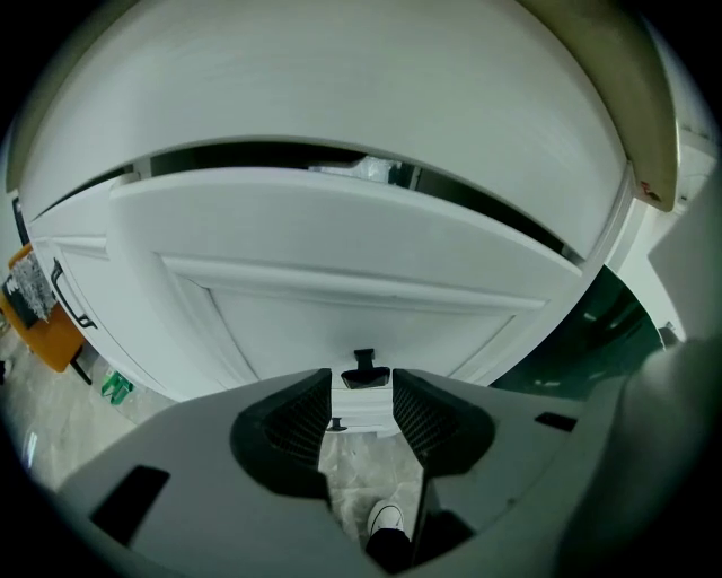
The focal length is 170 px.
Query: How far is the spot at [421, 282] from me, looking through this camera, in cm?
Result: Its depth is about 7.1 cm.
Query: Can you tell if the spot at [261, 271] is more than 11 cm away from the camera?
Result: no
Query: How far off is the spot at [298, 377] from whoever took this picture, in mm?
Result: The spot at [298, 377] sits about 75 mm away.
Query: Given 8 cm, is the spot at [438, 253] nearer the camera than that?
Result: yes
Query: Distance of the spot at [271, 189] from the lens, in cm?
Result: Approximately 4.4 cm.
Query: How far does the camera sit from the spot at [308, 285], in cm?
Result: Its depth is about 6.4 cm.
